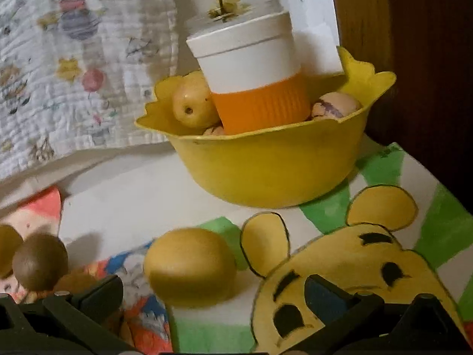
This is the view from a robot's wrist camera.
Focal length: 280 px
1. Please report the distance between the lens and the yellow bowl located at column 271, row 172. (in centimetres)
18.5 centimetres
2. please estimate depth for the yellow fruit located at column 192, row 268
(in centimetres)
16.8 centimetres
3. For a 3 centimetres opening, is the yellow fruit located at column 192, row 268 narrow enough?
No
